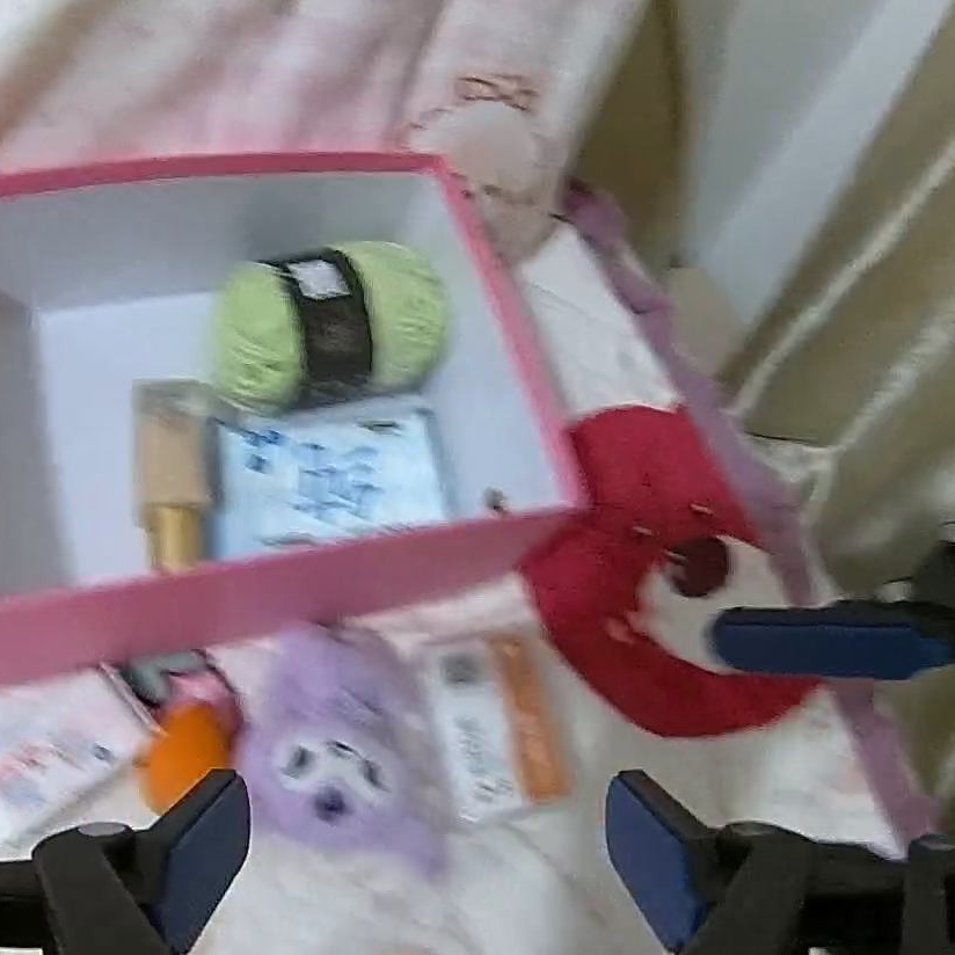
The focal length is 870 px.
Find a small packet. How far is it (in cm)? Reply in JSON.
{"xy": [490, 709], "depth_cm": 39.6}
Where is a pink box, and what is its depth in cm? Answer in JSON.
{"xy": [14, 301], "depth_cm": 39.5}
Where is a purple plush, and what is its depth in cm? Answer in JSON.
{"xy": [329, 757], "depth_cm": 35.9}
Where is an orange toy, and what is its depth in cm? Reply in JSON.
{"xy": [188, 746], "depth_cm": 35.3}
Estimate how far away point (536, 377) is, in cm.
37.9
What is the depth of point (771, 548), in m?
0.508
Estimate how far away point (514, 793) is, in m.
0.385
